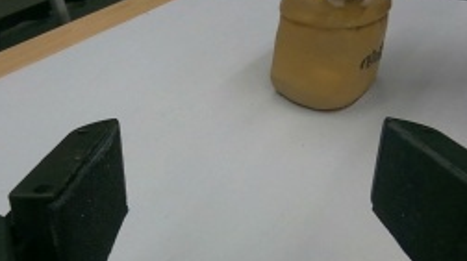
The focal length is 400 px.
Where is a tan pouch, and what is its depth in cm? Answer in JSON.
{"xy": [330, 37], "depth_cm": 25.0}
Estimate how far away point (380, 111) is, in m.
0.281
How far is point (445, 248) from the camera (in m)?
0.084
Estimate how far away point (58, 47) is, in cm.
43.0
